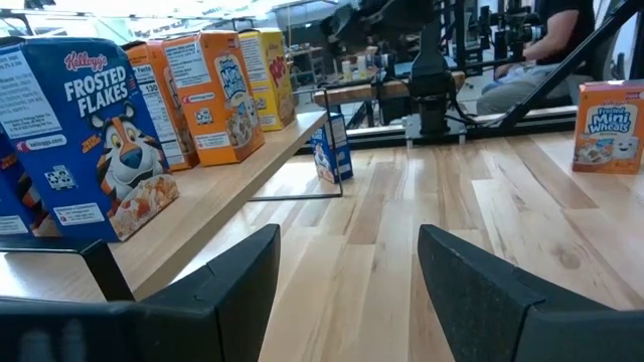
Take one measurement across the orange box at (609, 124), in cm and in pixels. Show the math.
Actual size ≈ 12.7 cm
Edges: (607, 172), (612, 81)
Apparent size = √((612 − 607)² + (172 − 81)²) = 91 px
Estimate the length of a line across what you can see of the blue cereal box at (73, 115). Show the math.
Actual size ≈ 12.0 cm
Edges: (43, 38), (122, 240)
Apparent size = √((122 − 43)² + (240 − 38)²) = 217 px
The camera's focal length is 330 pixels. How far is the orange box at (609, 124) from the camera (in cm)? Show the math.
Depth = focal length × actual size / apparent size = 330 × 12.7 / 91 = 46.1 cm
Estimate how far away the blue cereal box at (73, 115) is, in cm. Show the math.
Depth = focal length × actual size / apparent size = 330 × 12.0 / 217 = 18.2 cm
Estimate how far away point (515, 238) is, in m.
0.371
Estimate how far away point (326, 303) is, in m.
0.334
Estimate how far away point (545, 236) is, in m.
0.366
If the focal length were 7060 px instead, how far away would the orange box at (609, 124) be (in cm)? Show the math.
Depth = focal length × actual size / apparent size = 7060 × 12.7 / 91 = 985.3 cm
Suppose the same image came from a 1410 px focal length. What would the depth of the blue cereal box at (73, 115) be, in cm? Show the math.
Depth = focal length × actual size / apparent size = 1410 × 12.0 / 217 = 78.0 cm
